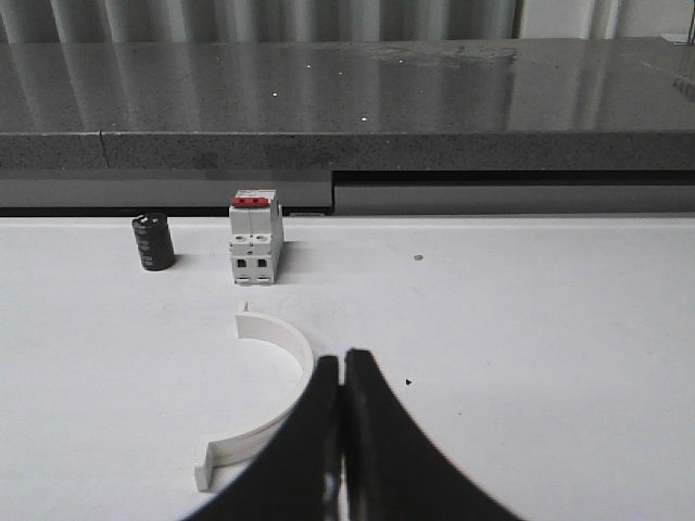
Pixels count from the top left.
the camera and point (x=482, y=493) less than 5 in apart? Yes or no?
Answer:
yes
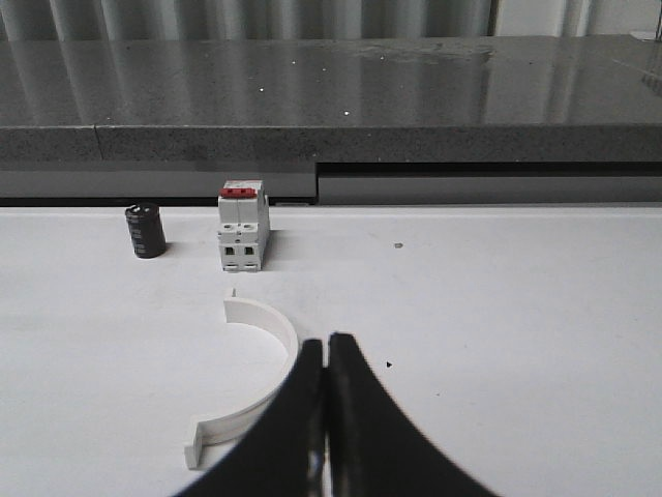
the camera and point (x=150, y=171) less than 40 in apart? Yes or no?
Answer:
yes
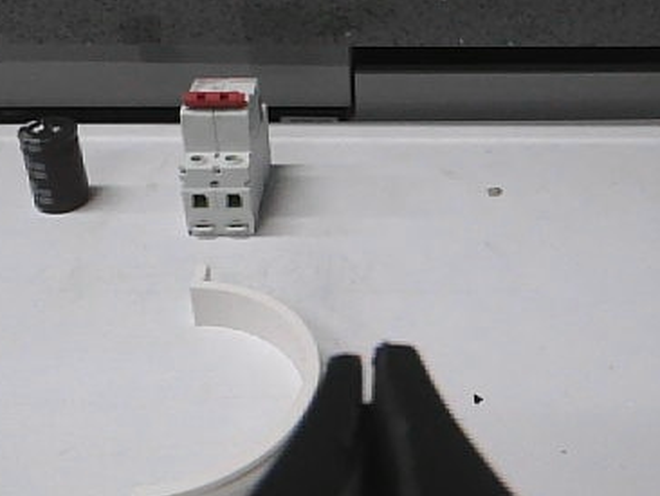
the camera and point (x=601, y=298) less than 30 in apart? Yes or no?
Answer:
yes
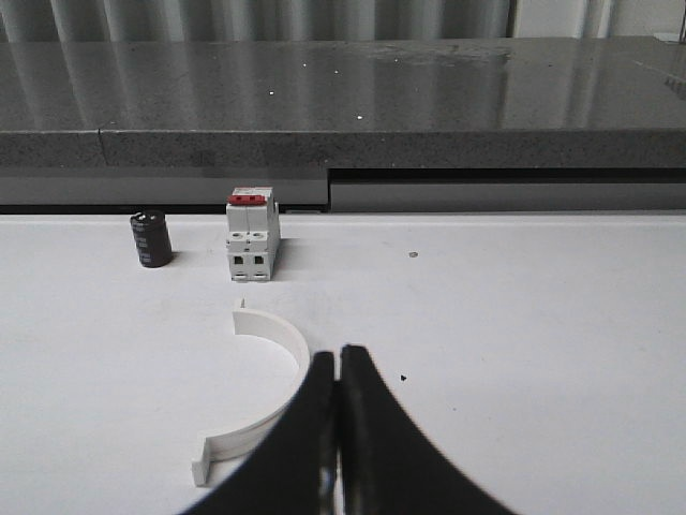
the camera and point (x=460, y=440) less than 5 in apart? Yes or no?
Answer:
no
